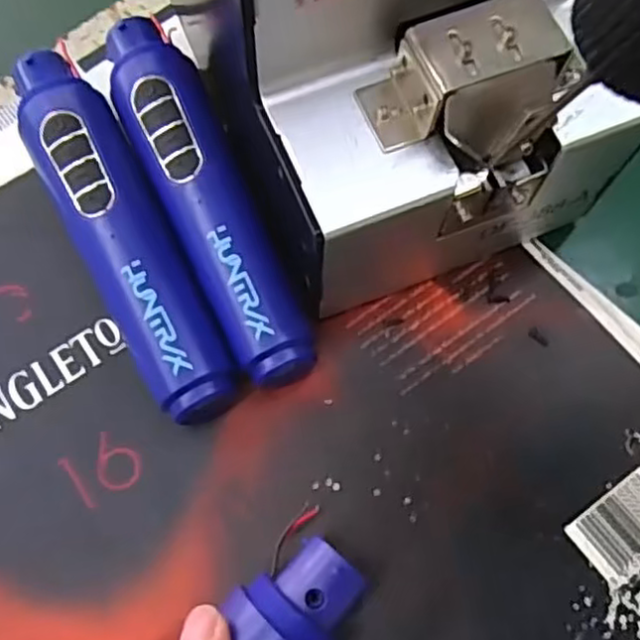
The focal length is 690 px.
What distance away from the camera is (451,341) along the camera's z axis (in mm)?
284

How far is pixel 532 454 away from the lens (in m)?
0.266

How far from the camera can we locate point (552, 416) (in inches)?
10.68

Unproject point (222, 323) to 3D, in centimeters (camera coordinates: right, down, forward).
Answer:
(-3.7, 0.1, 26.3)

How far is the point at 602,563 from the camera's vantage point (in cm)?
25.1

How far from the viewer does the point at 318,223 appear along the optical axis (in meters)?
0.213

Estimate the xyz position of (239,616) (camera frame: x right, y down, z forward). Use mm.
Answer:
(-25, 94, 217)

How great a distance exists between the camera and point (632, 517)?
0.257 meters

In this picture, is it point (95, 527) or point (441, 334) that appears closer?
point (95, 527)

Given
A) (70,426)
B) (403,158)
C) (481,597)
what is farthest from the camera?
(70,426)

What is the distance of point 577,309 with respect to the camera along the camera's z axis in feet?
0.939

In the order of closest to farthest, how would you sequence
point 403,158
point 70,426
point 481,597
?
point 403,158, point 481,597, point 70,426

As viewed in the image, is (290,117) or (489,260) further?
(489,260)

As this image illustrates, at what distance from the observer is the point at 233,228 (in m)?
0.264

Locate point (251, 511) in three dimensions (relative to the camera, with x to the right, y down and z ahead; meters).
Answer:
(-0.026, 0.072, 0.258)

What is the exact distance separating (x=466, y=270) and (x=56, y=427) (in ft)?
0.595

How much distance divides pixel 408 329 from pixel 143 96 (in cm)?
14.6

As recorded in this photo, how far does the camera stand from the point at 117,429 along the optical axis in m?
0.272

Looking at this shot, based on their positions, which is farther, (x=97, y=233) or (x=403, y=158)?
(x=97, y=233)

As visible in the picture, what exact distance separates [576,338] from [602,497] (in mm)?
62

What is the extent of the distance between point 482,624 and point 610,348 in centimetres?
11.7

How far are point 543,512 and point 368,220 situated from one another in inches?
5.06

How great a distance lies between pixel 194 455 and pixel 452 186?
0.143 meters
